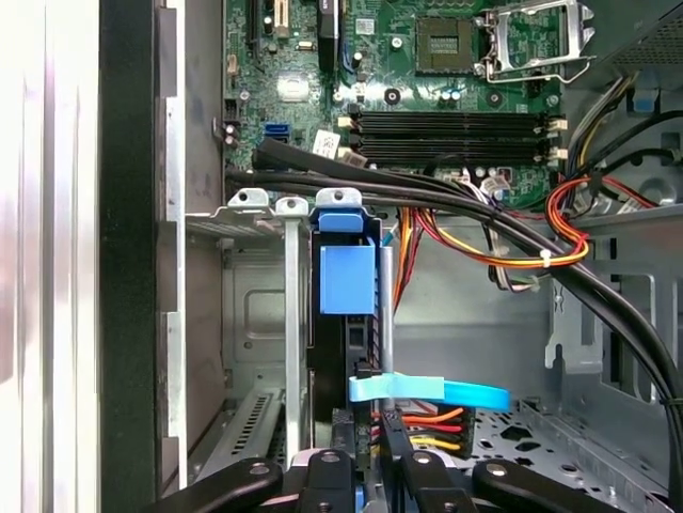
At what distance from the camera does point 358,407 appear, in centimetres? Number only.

16

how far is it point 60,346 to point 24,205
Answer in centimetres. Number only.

11

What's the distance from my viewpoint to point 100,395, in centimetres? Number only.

14

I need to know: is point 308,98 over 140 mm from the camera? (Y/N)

Y

